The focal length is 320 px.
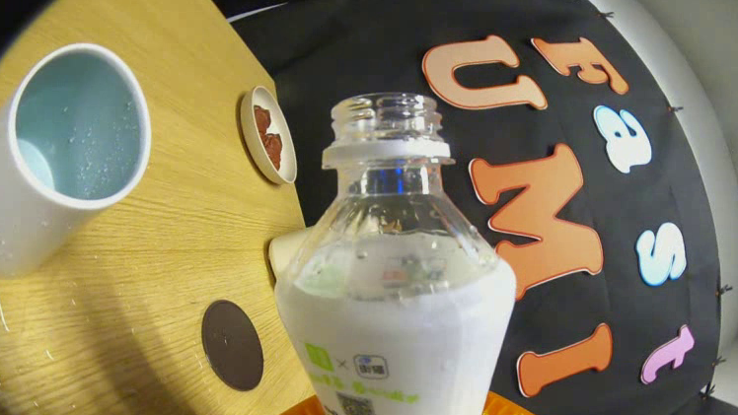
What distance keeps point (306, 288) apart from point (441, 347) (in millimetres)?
34

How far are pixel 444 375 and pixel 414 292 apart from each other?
0.98 inches

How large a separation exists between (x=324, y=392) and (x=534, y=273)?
691mm

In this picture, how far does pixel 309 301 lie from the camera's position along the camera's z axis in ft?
0.223

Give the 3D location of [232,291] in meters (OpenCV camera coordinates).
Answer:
(-0.170, 0.110, 0.359)

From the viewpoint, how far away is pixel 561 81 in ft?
2.495

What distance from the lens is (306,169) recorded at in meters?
0.740

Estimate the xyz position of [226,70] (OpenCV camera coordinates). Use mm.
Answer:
(-276, -308, 523)

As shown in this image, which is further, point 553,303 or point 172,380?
point 553,303

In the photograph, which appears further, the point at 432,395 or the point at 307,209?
the point at 307,209

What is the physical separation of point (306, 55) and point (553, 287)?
37.00 inches

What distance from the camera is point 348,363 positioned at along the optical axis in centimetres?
6.4

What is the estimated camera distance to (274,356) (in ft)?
1.233

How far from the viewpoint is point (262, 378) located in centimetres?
32.7

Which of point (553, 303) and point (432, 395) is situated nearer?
point (432, 395)

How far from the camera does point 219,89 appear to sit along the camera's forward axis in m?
0.488

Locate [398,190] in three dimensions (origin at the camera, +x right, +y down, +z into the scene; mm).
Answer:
(7, -5, 81)

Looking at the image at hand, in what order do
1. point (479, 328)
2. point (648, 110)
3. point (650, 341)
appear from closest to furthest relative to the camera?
point (479, 328) → point (650, 341) → point (648, 110)

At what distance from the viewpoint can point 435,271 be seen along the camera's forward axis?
6.7cm

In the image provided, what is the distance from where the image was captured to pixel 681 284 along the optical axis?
0.639m

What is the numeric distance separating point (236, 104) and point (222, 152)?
144mm

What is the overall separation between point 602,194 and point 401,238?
0.852 m

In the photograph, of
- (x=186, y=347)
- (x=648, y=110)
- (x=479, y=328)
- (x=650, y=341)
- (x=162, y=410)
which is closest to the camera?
(x=479, y=328)
